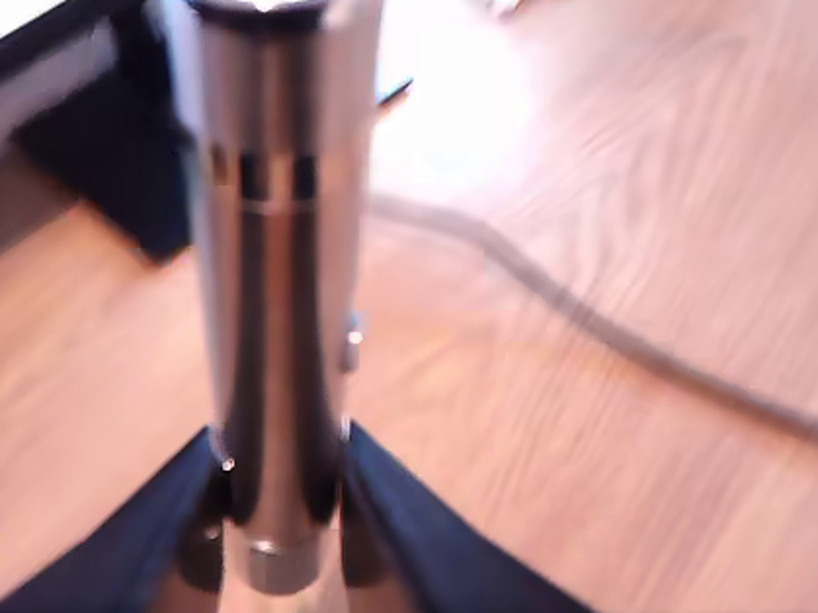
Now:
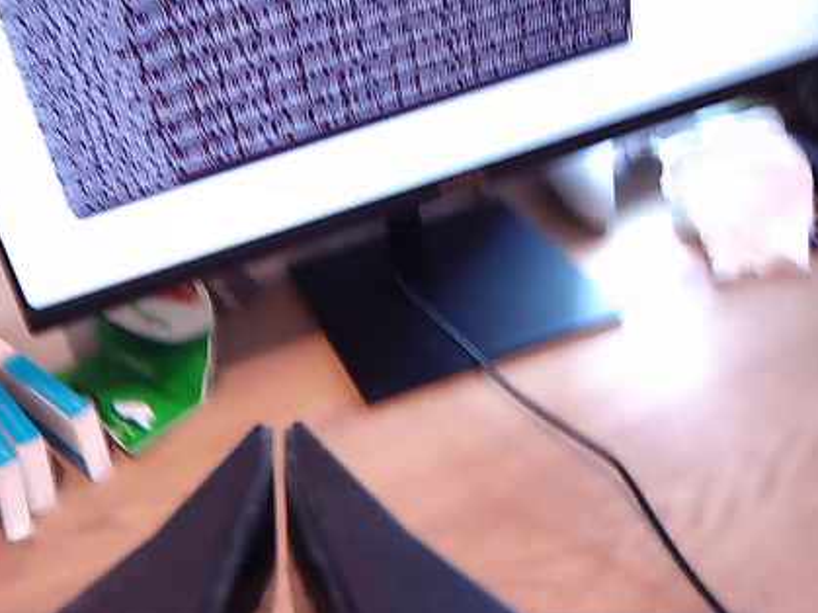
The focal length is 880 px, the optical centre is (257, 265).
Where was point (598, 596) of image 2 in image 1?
[497, 392]
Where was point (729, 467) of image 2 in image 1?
[587, 200]
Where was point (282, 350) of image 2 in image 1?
[30, 236]
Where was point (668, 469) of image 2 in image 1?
[523, 223]
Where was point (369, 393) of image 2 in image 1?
[159, 249]
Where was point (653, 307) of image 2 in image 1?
[444, 59]
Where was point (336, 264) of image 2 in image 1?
[70, 118]
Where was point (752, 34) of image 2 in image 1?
out of view
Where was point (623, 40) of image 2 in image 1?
out of view
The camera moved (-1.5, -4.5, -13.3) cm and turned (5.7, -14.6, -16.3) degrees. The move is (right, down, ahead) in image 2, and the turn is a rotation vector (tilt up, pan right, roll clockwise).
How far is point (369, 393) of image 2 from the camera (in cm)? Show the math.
Same point in image 1: (159, 249)
Lens distortion: small
With the camera's turn undone = (159, 249) rotated by (-5.7, 14.6, 16.3) degrees = (378, 341)
Shift in y = 341 - 393 = -52 px
Pixels from centre = 341 - 265 = 76 px
Depth = (focal length * move down - pixels from centre * move ahead) / shift = (880 * (-4.5) - 76 * (-13.3)) / (-52) = (-3960 - (-1010.8)) / (-52) = -2949.2 / (-52) = 56.7 cm
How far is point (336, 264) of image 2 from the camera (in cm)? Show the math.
Same point in image 1: (70, 118)
Lens distortion: small
With the camera's turn undone = (70, 118) rotated by (-5.7, 14.6, 16.3) degrees = (330, 194)
Shift in y = 194 - 264 = -70 px
Pixels from centre = 194 - 265 = -71 px
Depth = (focal length * move down - pixels from centre * move ahead) / shift = (880 * (-4.5) - (-71) * (-13.3)) / (-70) = (-3960 - 944.3) / (-70) = -4904.3 / (-70) = 70.1 cm
